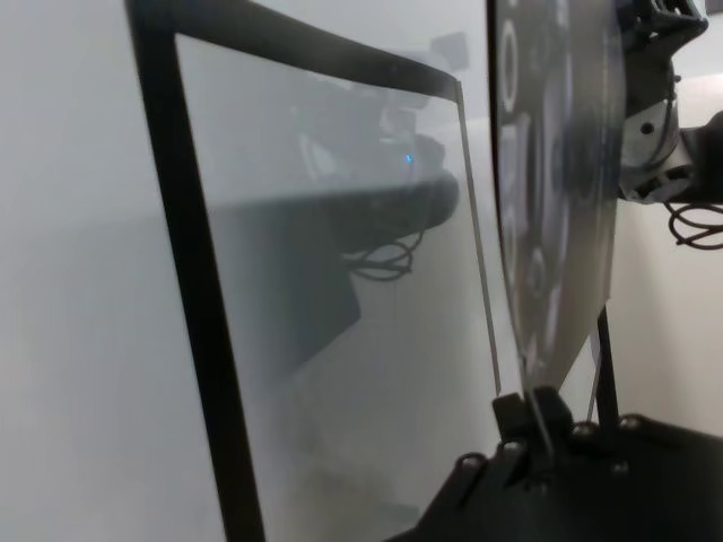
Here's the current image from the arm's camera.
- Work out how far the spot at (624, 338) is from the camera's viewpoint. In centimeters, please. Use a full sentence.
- The camera sees the spot at (624, 338) at a depth of 130 cm.
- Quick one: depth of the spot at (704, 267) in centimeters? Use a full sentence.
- The distance from the camera to the spot at (704, 267) comes out to 126 cm.
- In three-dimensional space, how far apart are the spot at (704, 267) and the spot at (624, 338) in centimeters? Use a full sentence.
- The estimated distance from the spot at (624, 338) to the spot at (704, 267) is 19 cm.
